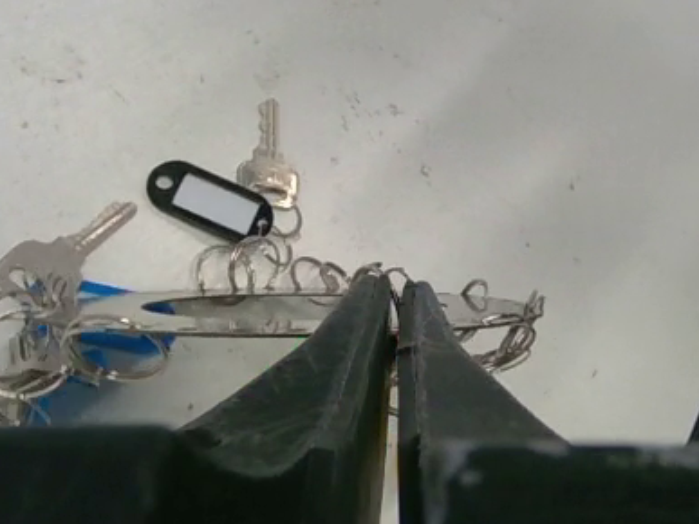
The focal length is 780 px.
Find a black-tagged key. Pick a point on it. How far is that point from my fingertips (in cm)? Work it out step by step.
Where the fingertips would meet: pixel (397, 293), depth ≈ 14.9 cm
Black-tagged key: pixel (195, 196), depth ≈ 29.8 cm
Forward = object depth − fingertip depth = 29.8 − 14.9 = 14.9 cm
Right of the fingertips ≈ -8.2 cm
Down from the fingertips ≈ -2.0 cm
Distance = √(forward² + right² + down²) = √(14.9² + (-8.2)² + (-2.0)²) = 17.1 cm
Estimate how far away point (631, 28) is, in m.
0.517
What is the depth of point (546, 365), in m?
0.345
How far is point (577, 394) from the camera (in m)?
0.345
